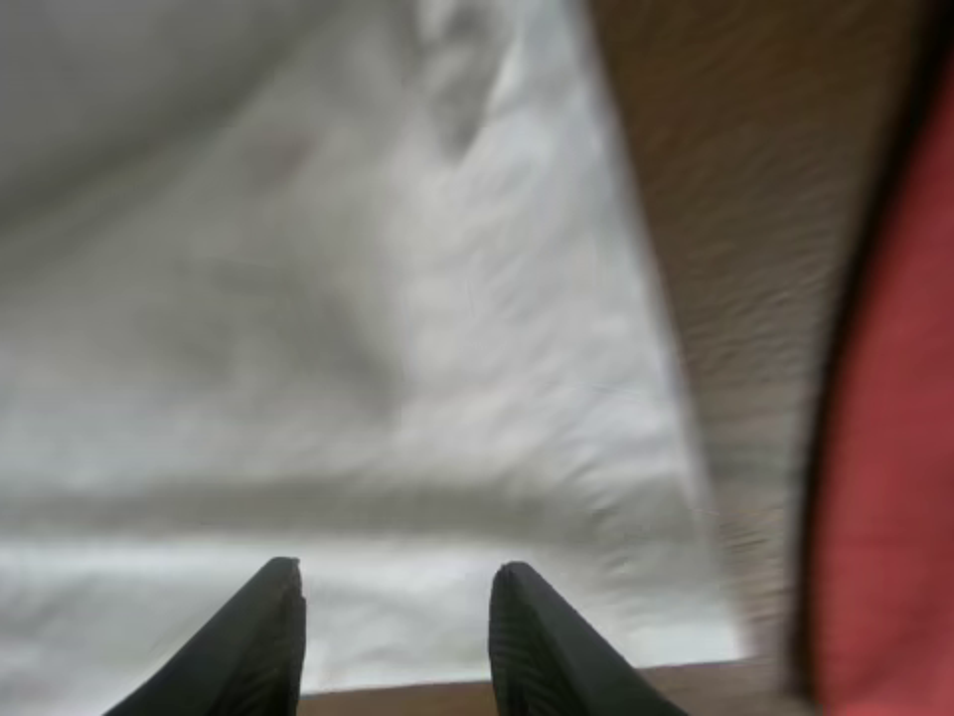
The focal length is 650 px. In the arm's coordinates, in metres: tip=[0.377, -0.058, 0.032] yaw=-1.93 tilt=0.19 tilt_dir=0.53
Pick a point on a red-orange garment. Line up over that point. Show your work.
Red-orange garment: pixel (925, 553)
Where the gripper would land: (425, 463)
Gap right in the picture ~ 0.091 m
Gap up in the picture ~ -0.005 m
Picture right, in the arm's axes = (cos(yaw), sin(yaw)) = (cos(-1.93), sin(-1.93)) = (-0.352, -0.936)
Picture up, in the arm's axes = (-sin(yaw), cos(yaw)) = (0.936, -0.352)
Move = gap right * picture right + gap up * picture up = 0.091 * (-0.352, -0.936) + (-0.005) * (0.936, -0.352) = (-0.037, -0.083) m
Target = tip + move = (0.377, -0.058) + (-0.037, -0.083) = (0.340, -0.141) m
Distance to move = sqrt((-0.037)**2 + (-0.083)**2) = 0.091 m
Lined up already (within 0.02 m)? 0.091 >= 0.02, so no
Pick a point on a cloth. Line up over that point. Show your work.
Cloth: pixel (213, 311)
Where the gripper would land: (425, 463)
Gap right in the picture ~ -0.044 m
Gap up in the picture ~ 0.031 m
Picture right, in the arm's axes = (cos(yaw), sin(yaw)) = (cos(-1.93), sin(-1.93)) = (-0.352, -0.936)
Picture up, in the arm's axes = (-sin(yaw), cos(yaw)) = (0.936, -0.352)
Move = gap right * picture right + gap up * picture up = -0.044 * (-0.352, -0.936) + 0.031 * (0.936, -0.352) = (0.045, 0.030) m
Target = tip + move = (0.377, -0.058) + (0.045, 0.030) = (0.422, -0.028) m
Distance to move = sqrt(0.045**2 + 0.030**2) = 0.054 m
Lined up already (within 0.02 m)? 0.054 >= 0.02, so no
